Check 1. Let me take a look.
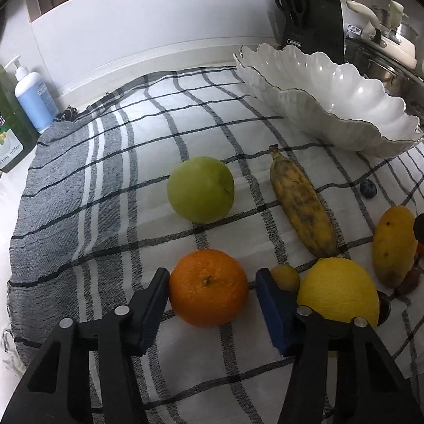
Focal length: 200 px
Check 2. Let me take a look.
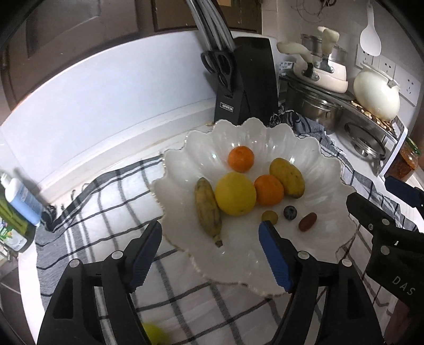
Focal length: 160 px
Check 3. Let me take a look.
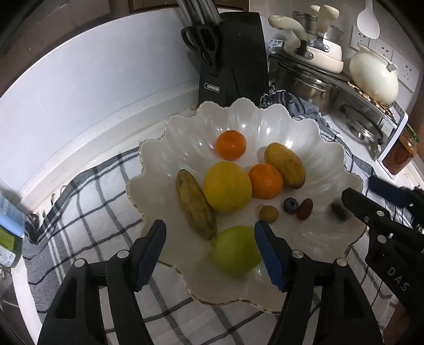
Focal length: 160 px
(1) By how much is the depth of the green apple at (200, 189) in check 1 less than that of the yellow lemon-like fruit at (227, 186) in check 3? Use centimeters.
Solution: 4.4 centimetres
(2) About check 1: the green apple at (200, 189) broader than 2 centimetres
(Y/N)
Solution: Y
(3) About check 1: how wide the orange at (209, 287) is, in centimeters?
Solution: 4.2 centimetres
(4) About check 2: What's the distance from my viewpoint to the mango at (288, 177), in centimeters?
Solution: 23.1 centimetres
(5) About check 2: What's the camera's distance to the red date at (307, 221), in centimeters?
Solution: 19.4 centimetres
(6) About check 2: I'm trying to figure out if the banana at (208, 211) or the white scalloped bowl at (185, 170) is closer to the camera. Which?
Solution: The banana
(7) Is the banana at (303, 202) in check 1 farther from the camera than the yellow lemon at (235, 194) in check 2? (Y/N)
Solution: N
